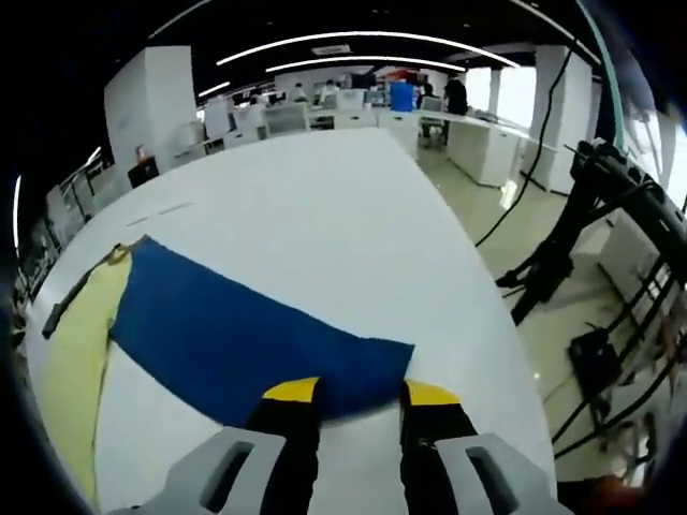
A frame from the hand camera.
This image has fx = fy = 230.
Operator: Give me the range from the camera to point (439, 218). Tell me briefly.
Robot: It's roughly 26.4 centimeters from the lens.
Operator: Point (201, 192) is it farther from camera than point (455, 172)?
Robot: no
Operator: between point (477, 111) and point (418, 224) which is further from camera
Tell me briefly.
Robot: Point (477, 111) is the more distant one.
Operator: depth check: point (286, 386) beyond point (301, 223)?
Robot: no
